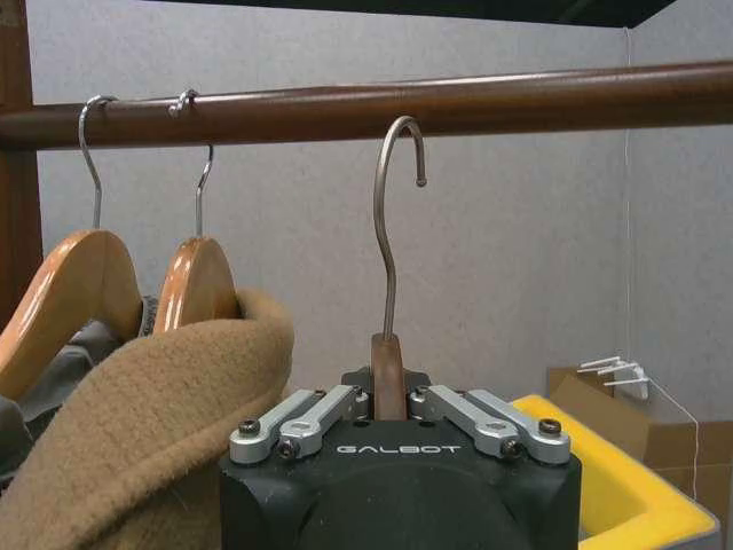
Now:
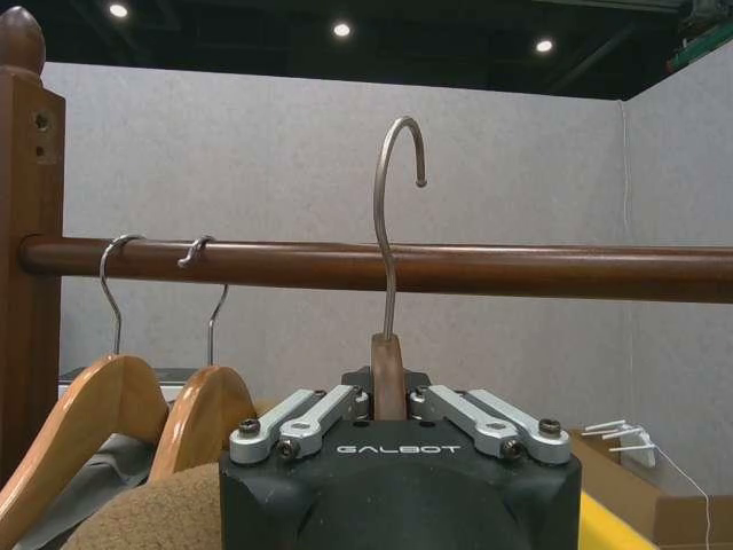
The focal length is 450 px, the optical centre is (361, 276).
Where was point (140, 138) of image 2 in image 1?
[121, 77]
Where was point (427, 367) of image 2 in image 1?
[425, 309]
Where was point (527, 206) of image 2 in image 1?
[526, 144]
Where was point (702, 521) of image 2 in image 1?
[691, 445]
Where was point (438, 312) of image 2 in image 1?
[435, 254]
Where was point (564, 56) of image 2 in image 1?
out of view
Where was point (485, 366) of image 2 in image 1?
[482, 307]
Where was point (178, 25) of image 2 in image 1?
out of view
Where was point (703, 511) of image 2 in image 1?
[693, 437]
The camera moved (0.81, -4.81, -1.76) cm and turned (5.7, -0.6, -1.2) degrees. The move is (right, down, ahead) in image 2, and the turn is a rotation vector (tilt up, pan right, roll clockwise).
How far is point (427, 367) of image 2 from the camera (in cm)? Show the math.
Match in image 1: (425, 309)
Lens distortion: small
With the camera's turn undone = (425, 309) rotated by (-5.7, 0.6, 1.2) degrees = (429, 356)
Shift in y = 356 - 367 = -11 px
Pixels from centre = 356 - 276 = 80 px
Depth = (focal length * move down - pixels from centre * move ahead) / shift = (450 * (-4.81) - 80 * (-1.76)) / (-11) = (-2164.5 - (-140.8)) / (-11) = -2023.7 / (-11) = 184.0 cm
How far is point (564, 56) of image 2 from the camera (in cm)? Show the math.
Match in image 1: out of view, so can't triangulate
Estimated depth: about 480.6 cm
